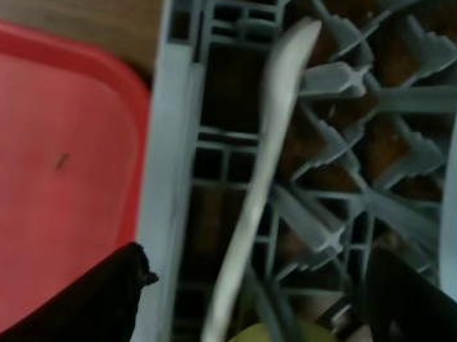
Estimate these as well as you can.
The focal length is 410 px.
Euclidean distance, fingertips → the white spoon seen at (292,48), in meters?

The gap is 0.082 m.

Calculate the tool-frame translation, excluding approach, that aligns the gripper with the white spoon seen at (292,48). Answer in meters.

The gripper should go 0.014 m to the right and 0.031 m up.

